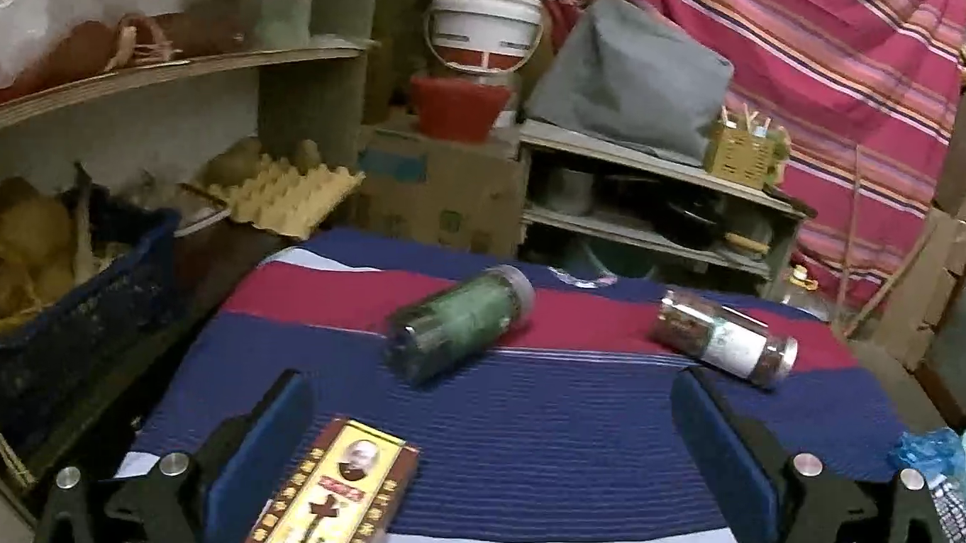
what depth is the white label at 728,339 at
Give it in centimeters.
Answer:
approx. 36.0 cm
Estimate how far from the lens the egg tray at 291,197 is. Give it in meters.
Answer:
approx. 0.733 m
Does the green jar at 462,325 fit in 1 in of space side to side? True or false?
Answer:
false
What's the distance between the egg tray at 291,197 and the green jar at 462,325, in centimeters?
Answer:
approx. 55.2 cm
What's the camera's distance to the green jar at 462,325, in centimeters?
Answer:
approx. 32.3 cm
